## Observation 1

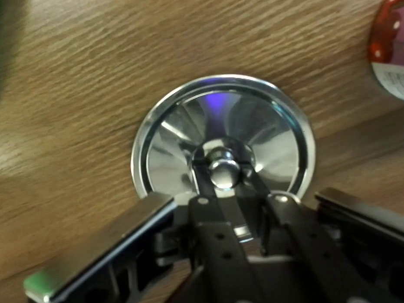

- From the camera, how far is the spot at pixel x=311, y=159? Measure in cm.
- about 17.6cm
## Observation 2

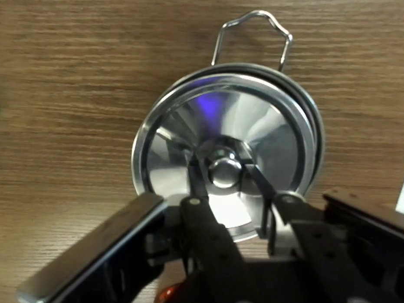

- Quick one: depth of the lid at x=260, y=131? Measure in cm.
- about 17.1cm
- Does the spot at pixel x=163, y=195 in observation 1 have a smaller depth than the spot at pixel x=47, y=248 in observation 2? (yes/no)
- yes
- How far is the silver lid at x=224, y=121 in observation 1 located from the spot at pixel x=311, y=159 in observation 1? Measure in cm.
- about 5.2cm
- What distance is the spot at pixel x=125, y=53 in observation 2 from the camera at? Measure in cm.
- about 18.8cm
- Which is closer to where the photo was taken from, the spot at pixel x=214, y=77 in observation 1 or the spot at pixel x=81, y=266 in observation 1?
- the spot at pixel x=81, y=266 in observation 1
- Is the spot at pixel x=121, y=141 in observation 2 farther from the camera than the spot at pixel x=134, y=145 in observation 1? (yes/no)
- yes
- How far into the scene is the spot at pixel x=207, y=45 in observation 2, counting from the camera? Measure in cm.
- about 18.8cm
